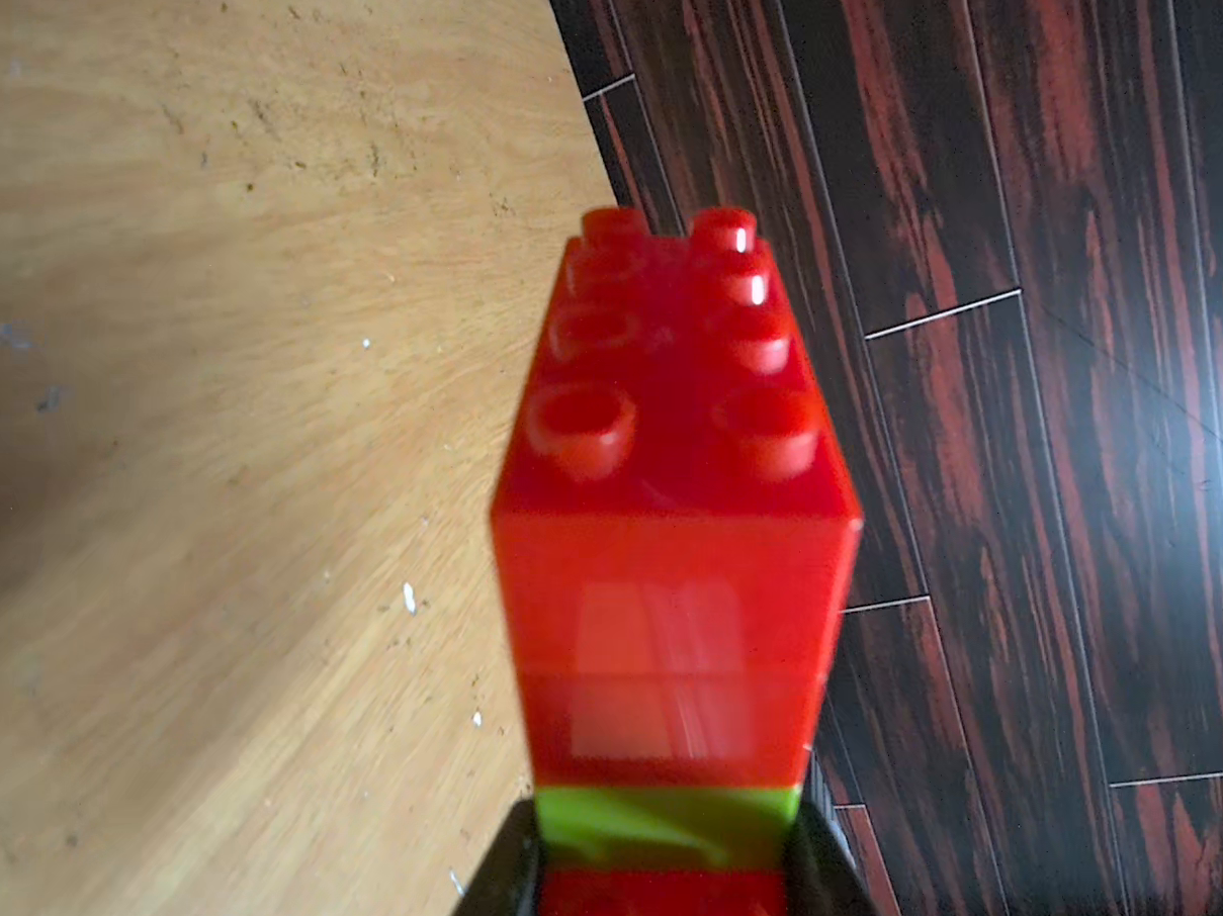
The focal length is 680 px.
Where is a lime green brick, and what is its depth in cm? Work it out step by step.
Pixel: (603, 826)
Opposite edges: (540, 828), (790, 827)
Size in the image = sqrt((790 - 540)^2 + (828 - 827)^2) = 250 px
Actual size ≈ 2.9 cm
Depth = focal length * actual size / size in the image = 680 * 2.9 / 250 = 7.9 cm
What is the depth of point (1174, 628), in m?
0.547
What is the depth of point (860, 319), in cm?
53.3
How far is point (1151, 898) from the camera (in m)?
0.636
